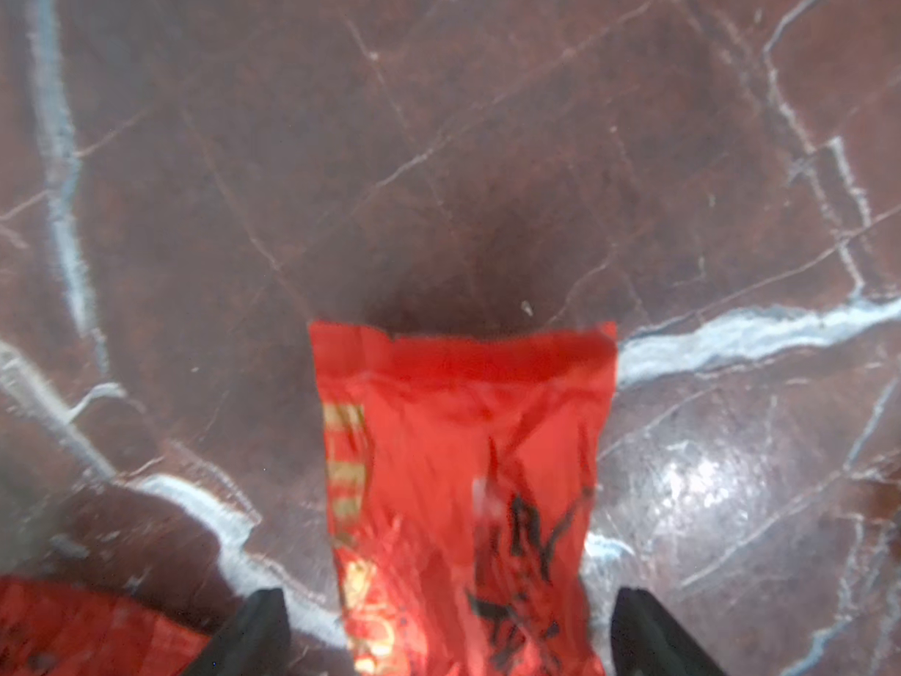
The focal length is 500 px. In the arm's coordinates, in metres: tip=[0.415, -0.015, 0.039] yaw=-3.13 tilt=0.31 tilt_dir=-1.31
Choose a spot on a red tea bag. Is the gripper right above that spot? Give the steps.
Red tea bag: pixel (464, 478)
Where the gripper would land: (449, 613)
Offset right in the image ≈ 0.002 m
Offset up in the image ≈ 0.027 m
Image right, in the arm's axes = (cos(yaw), sin(yaw)) = (cos(-3.13), sin(-3.13)) = (-1.000, -0.012)
Image up, in the arm's axes = (-sin(yaw), cos(yaw)) = (0.012, -1.000)
Move = offset right × image right + offset up × image up = 0.002 × (-1.000, -0.012) + 0.027 × (0.012, -1.000) = (-0.002, -0.027) m
New position = tip + move = (0.415, -0.015) + (-0.002, -0.027) = (0.413, -0.042) m
Length of the move = √((-0.002)² + (-0.027)²) = 0.027 m
Lined up (within 0.02 m)? 0.027 ≥ 0.02, so no
